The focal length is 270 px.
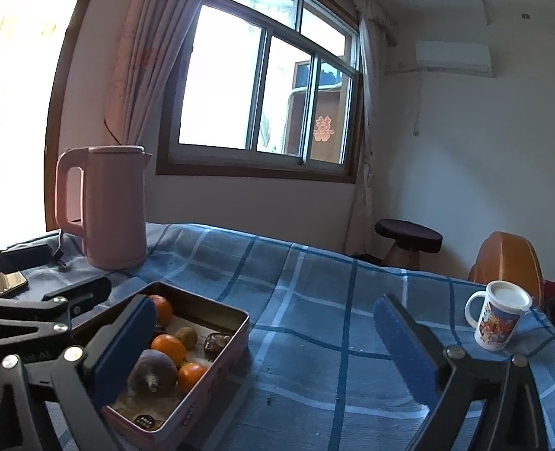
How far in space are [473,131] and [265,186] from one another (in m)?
1.977

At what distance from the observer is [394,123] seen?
2.395 m

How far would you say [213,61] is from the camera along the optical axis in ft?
4.133

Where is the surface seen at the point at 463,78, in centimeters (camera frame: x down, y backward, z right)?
(-137.4, -175.5, 179.7)

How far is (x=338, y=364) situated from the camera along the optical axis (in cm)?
29.5

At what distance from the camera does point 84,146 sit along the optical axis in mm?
866

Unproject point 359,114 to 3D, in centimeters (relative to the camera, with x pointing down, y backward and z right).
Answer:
(-105.3, -229.0, 79.4)

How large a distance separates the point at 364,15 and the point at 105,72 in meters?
2.202

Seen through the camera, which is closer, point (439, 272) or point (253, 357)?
point (253, 357)

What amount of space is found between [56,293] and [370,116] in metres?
2.559

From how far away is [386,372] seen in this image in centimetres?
27.9

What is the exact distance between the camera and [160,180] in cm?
118.1

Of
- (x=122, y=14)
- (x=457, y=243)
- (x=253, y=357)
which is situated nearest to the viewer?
(x=253, y=357)

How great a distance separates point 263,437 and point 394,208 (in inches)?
104.86

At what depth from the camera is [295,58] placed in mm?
1689

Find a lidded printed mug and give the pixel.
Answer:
[498,322]

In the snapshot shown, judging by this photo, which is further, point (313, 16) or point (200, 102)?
point (313, 16)

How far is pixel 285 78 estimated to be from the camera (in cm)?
169.0
